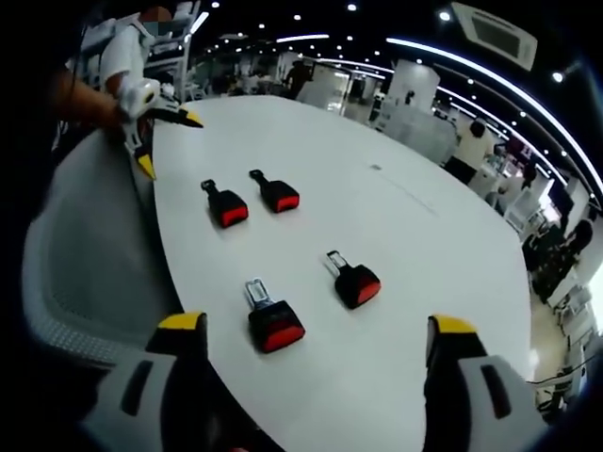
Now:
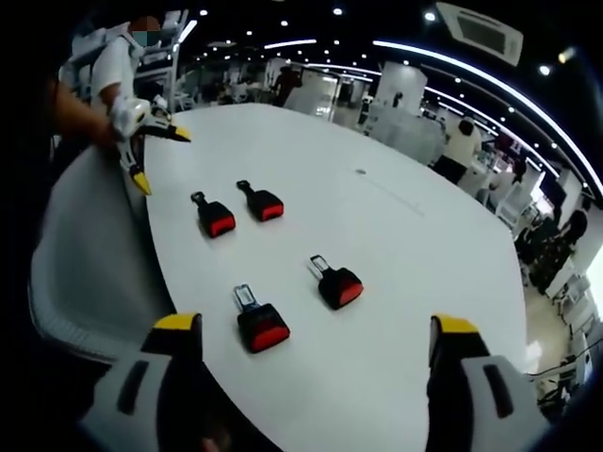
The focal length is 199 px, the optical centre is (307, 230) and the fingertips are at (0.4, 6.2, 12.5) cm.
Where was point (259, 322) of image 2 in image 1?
[272, 321]
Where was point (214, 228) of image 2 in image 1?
[225, 218]
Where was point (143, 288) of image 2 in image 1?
[147, 286]
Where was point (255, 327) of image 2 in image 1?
[268, 326]
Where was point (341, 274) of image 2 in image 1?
[359, 271]
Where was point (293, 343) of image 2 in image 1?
[307, 343]
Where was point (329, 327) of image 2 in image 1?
[345, 327]
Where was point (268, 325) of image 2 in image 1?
[283, 324]
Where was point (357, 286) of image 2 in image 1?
[375, 285]
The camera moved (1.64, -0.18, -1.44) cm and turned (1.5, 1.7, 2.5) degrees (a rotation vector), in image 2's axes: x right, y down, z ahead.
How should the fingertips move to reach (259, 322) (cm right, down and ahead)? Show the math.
In image 1: (272, 321)
Lens distortion: too large to triangulate
Estimated depth ≈ 19.2 cm
Right of the camera ≈ -5.2 cm
Down from the camera ≈ 9.8 cm
Offset = (right, down, depth) − fingertips = (-5.2, 9.8, 19.2) − (0.4, 6.2, 12.5) = (-5.6, 3.6, 6.7) cm
Between the fingers? no
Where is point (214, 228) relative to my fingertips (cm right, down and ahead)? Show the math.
In image 1: (225, 218)
Lens distortion: small
Corrected for the turn = (225, 218) rotated by (-1.5, -1.7, -2.5) degrees = (218, 227)
Parallax in x = 218 − 214 = 4 px, too small to triangulate
Estimated depth ≈ 29.0 cm
Right of the camera ≈ -14.8 cm
Down from the camera ≈ -0.3 cm
Offset = (right, down, depth) − fingertips = (-14.8, -0.3, 29.0) − (0.4, 6.2, 12.5) = (-15.2, -6.5, 16.5) cm
Between the fingers? no
